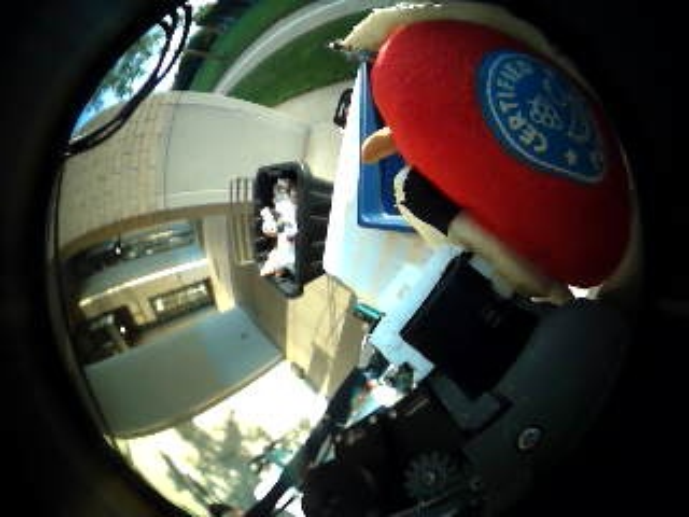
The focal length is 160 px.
Prompt: Find the depth of the surface at (270,350). Round it. Don't use digits.
Response: one hundred fourteen inches

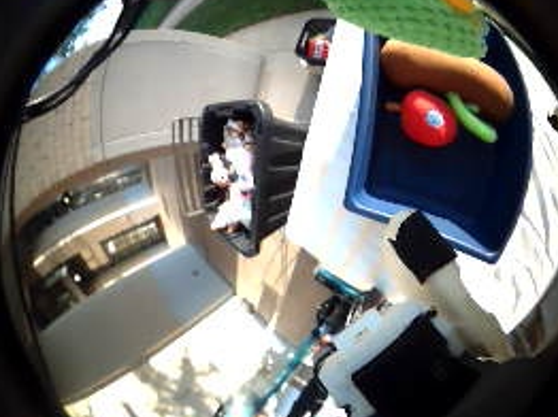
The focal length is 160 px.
Prompt: Find the depth of the surface at (329,88). Round it. Don't use digits.
Response: ten inches

